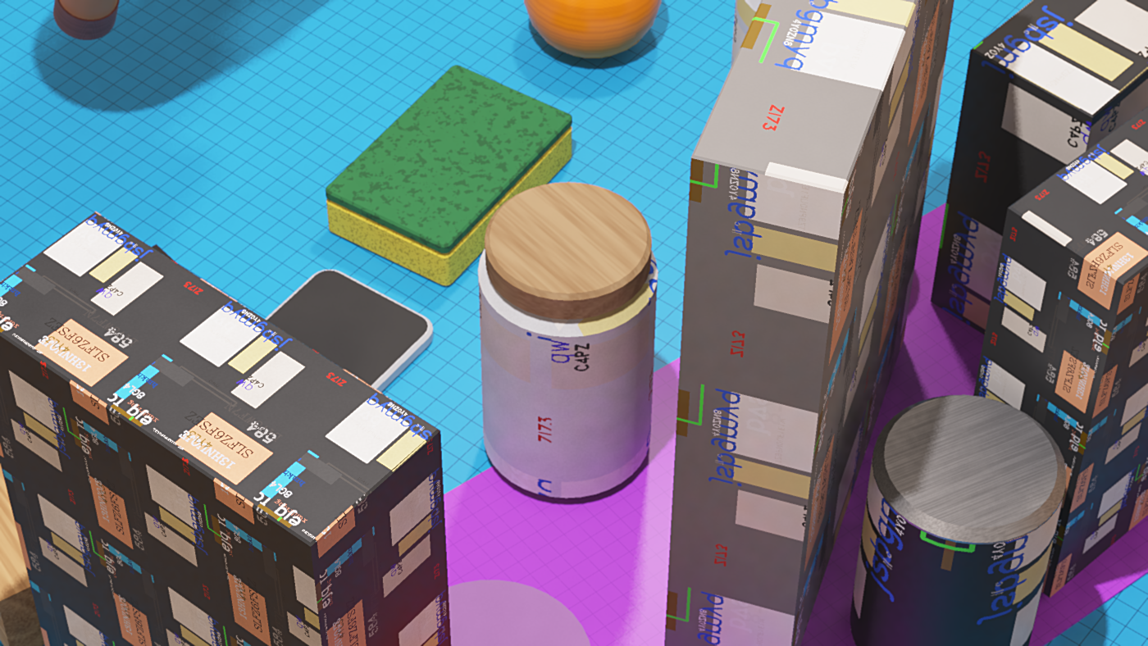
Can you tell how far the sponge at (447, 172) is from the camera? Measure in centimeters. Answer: 119.6 cm or so.
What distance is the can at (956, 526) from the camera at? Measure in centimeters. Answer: Its depth is about 94.5 cm.
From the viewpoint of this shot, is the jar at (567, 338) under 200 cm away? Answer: yep
